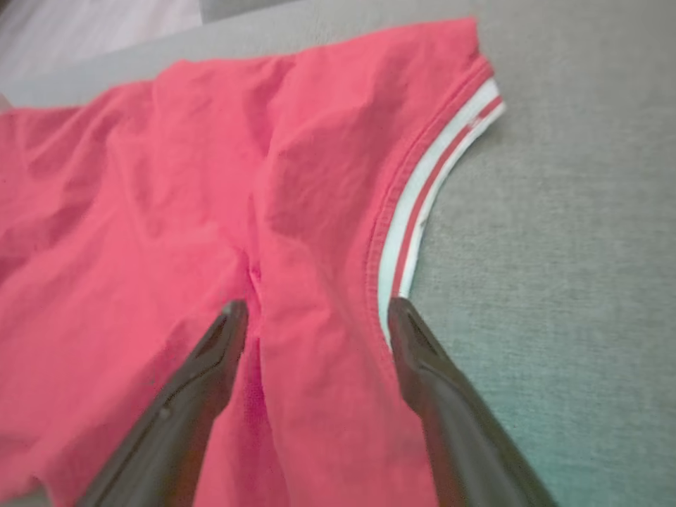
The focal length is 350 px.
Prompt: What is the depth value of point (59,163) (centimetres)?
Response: 23.2 cm.

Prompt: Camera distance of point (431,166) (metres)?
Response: Somewhere near 0.166 m.

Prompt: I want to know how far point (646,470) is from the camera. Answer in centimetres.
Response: Its depth is about 10.9 cm.

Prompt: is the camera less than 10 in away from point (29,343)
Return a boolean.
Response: True

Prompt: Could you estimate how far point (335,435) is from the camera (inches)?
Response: 4.6 in from the camera.

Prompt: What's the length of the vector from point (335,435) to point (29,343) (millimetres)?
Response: Roughly 177 mm in a straight line.

